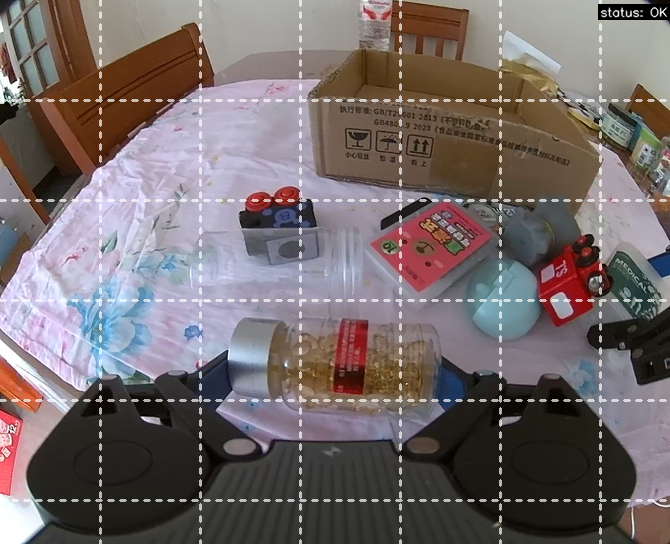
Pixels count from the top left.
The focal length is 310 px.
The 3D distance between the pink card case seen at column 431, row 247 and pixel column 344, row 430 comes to 120 mm.
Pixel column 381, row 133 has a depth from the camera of 216 mm.
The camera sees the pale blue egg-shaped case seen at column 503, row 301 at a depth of 162 mm.
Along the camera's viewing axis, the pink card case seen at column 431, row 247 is 189 mm out.
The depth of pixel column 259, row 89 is 411 mm.
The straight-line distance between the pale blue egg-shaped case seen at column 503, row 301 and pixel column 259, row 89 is 451 mm.
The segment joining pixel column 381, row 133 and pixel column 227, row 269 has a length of 154 mm.
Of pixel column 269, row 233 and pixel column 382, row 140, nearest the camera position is pixel column 269, row 233.
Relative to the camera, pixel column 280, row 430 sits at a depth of 142 mm.
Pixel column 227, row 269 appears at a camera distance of 151 mm.
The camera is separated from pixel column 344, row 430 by 143 mm.
